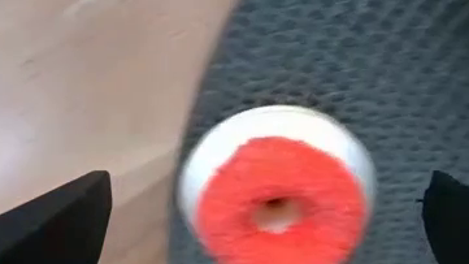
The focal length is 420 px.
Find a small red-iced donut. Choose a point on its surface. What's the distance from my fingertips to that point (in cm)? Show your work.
Where the fingertips would meet: pixel (273, 195), depth ≈ 11.0 cm
Small red-iced donut: pixel (278, 172), depth ≈ 9.5 cm
Ahead = object depth − fingertip depth = 9.5 − 11.0 = -1.5 cm
Right of the fingertips ≈ 0.0 cm
Down from the fingertips ≈ -0.8 cm
Total distance = √(ahead² + right² + down²) = √((-1.5)² + 0.0² + (-0.8)²) = 1.7 cm
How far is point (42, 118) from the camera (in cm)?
11.9
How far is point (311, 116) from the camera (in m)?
0.102
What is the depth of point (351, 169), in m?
0.097
